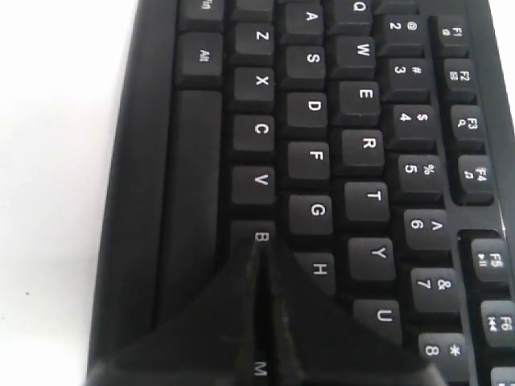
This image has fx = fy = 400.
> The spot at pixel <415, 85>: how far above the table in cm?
1.7 cm.
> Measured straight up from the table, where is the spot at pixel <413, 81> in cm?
1.7 cm.
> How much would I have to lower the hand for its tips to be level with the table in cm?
2.2 cm.
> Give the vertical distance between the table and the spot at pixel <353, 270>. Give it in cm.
1.8 cm.
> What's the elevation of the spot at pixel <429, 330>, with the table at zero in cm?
1.8 cm.
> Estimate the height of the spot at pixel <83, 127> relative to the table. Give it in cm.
0.0 cm.
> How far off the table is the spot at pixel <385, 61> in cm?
1.7 cm.
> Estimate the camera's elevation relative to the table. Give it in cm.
14.7 cm.
